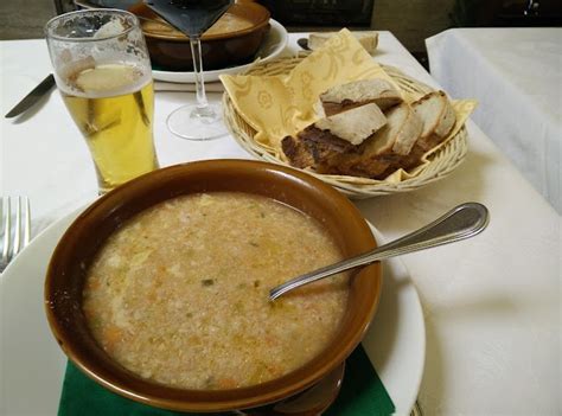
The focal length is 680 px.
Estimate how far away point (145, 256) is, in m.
0.457
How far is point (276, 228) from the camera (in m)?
0.478
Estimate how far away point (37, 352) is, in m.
0.416
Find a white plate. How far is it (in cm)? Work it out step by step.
Pixel: (262, 53)
Endpoints: (154, 78), (287, 37)
Size in the image = √((287 - 154)² + (78 - 37)²) = 139 px
True size ≈ 15.4 cm
Depth = focal length · true size / size in the image = 680 · 15.4 / 139 = 75.3 cm
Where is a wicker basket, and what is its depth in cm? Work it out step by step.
Pixel: (351, 183)
Endpoints: (223, 109), (455, 166)
Size in the image = √((455 - 223)² + (166 - 109)²) = 239 px
True size ≈ 19.2 cm
Depth = focal length · true size / size in the image = 680 · 19.2 / 239 = 54.6 cm
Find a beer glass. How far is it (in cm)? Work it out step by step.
Pixel: (107, 90)
Endpoints: (85, 10), (131, 178)
Size in the image = √((131 - 85)² + (178 - 10)²) = 174 px
True size ≈ 13.3 cm
Depth = focal length · true size / size in the image = 680 · 13.3 / 174 = 52.0 cm
